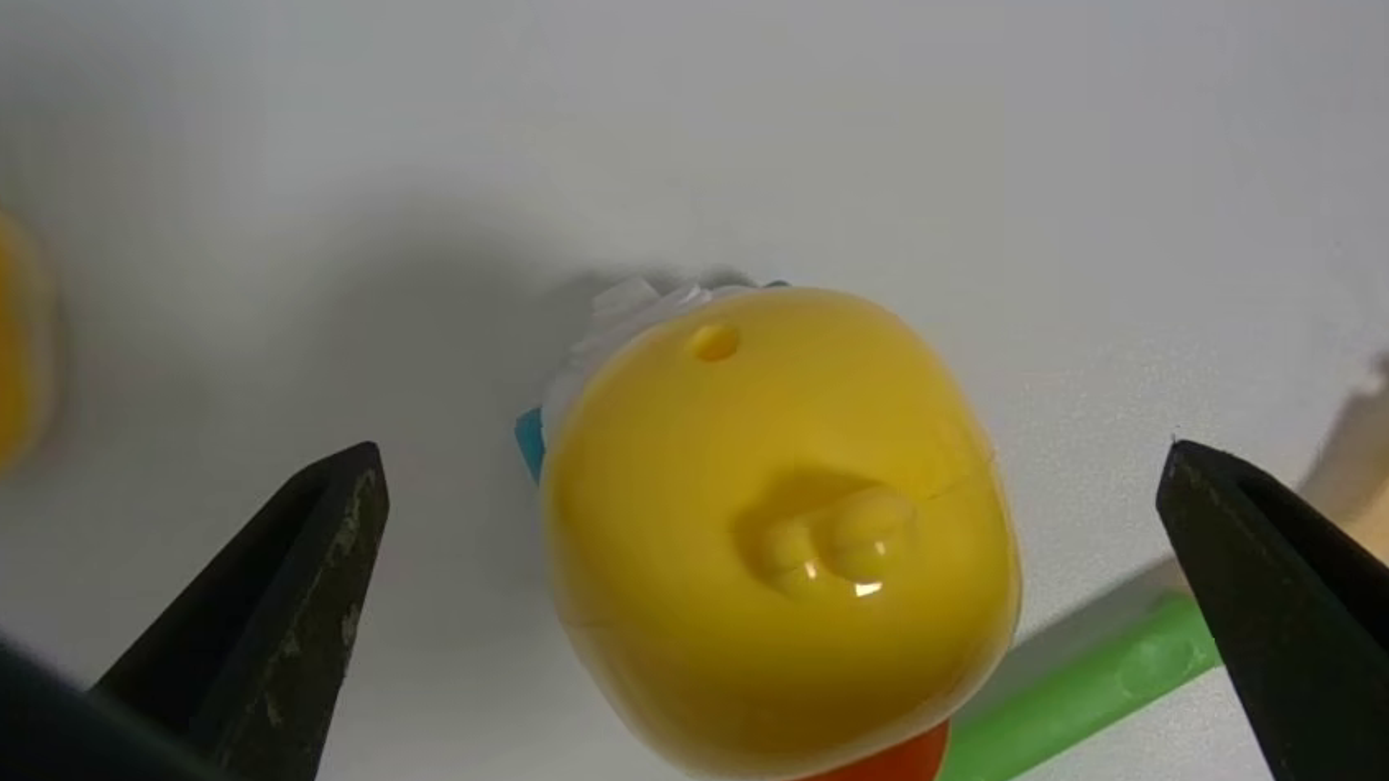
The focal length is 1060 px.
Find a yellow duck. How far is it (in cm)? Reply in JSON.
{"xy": [779, 536], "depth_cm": 8.7}
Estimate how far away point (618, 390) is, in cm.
10.2
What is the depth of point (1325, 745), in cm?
9.1
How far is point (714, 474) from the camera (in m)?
0.09
